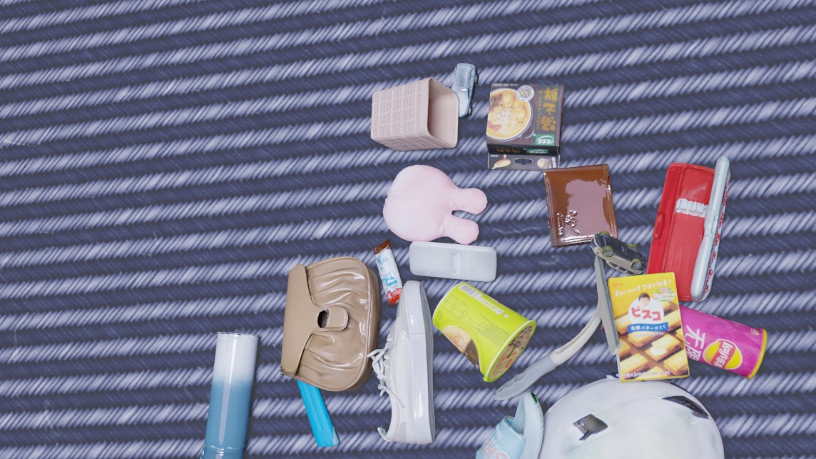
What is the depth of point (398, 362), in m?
0.929
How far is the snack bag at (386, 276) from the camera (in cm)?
102.2
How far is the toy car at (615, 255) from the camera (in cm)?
94.6
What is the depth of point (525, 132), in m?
0.986
